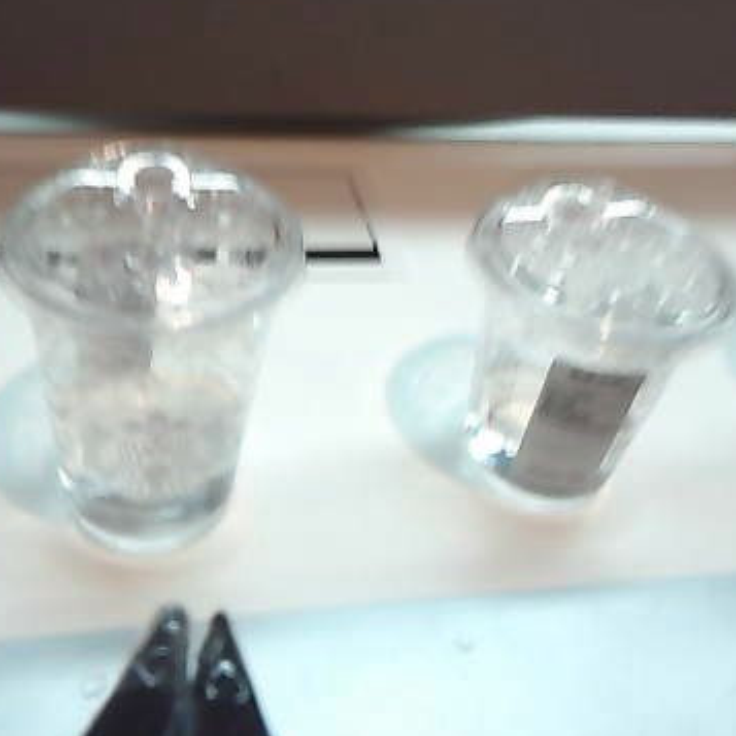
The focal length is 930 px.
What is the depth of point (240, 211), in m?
0.312
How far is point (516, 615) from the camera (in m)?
0.312
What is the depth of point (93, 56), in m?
0.564
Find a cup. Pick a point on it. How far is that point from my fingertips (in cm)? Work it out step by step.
Where the fingertips would meet: at (196, 645), depth ≈ 9.5 cm
Cup: at (149, 262), depth ≈ 28.8 cm
Forward = object depth − fingertip depth = 28.8 − 9.5 = 19.3 cm
Right of the fingertips ≈ -3.3 cm
Down from the fingertips ≈ -4.0 cm
Total distance = √(forward² + right² + down²) = √(19.3² + (-3.3)² + (-4.0)²) = 20.0 cm
